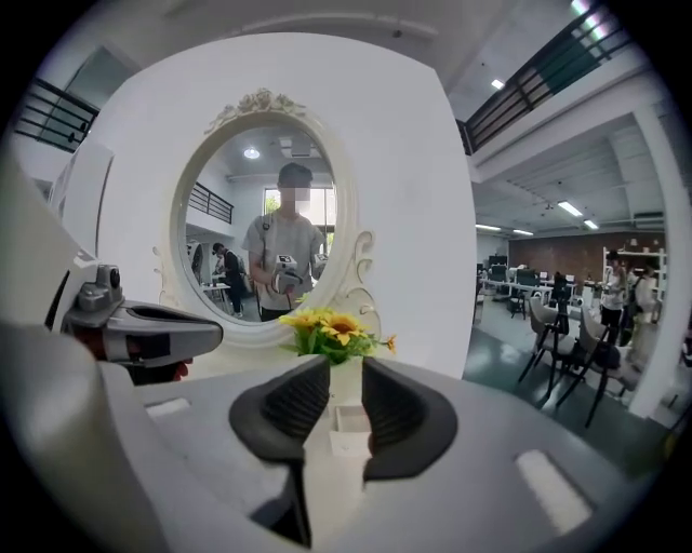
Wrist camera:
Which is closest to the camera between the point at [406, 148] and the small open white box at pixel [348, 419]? The small open white box at pixel [348, 419]
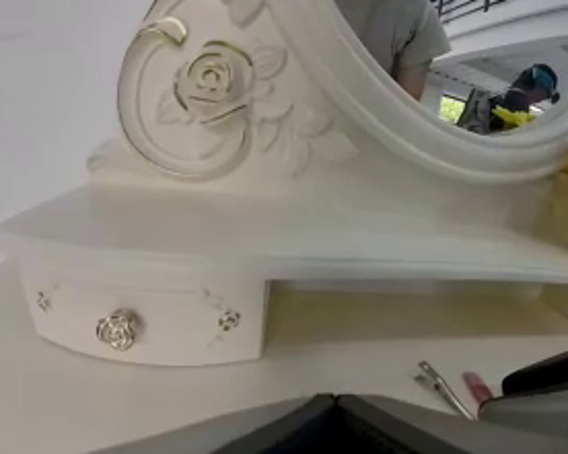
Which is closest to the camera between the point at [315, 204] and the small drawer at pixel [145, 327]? The small drawer at pixel [145, 327]
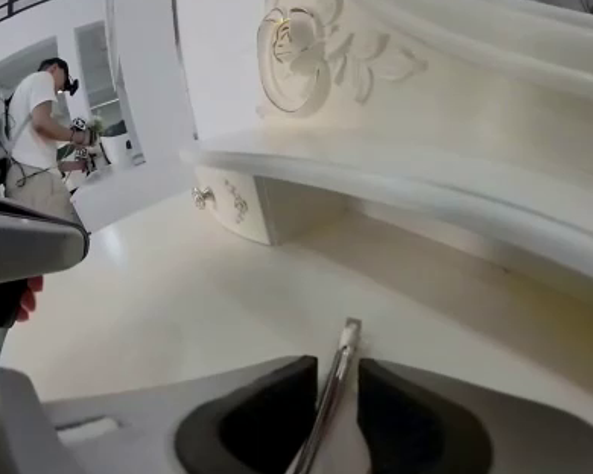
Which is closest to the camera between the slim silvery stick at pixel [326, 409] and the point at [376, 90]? The slim silvery stick at pixel [326, 409]
